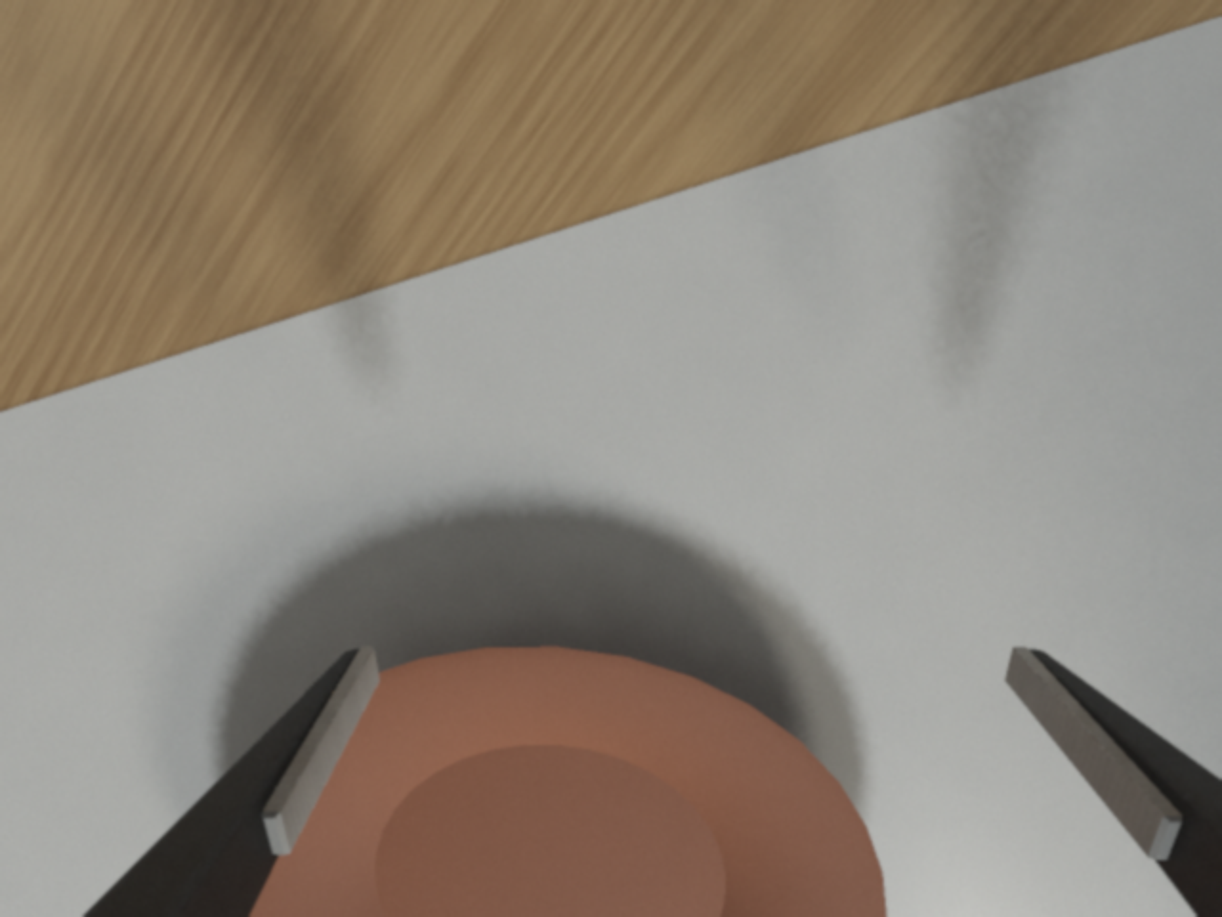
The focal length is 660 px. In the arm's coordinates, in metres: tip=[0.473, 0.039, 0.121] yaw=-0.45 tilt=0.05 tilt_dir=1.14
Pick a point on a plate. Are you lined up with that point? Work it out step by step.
Plate: pixel (573, 801)
Where the gripper would land: (675, 574)
Error right in the image: about -0.023 m
Error up in the image: about -0.054 m
Image right, in the arm's axes = (cos(yaw), sin(yaw)) = (cos(-0.45), sin(-0.45)) = (0.900, -0.435)
Image up, in the arm's axes = (-sin(yaw), cos(yaw)) = (0.435, 0.900)
Move = error right * image right + error up * image up = -0.023 * (0.900, -0.435) + (-0.054) * (0.435, 0.900) = (-0.044, -0.039) m
Goal = tip + move = (0.473, 0.039) + (-0.044, -0.039) = (0.429, 0.000) m
Distance to move = sqrt((-0.044)^2 + (-0.039)^2) = 0.059 m
Lined up (within 0.02 m)? 0.059 >= 0.02, so no
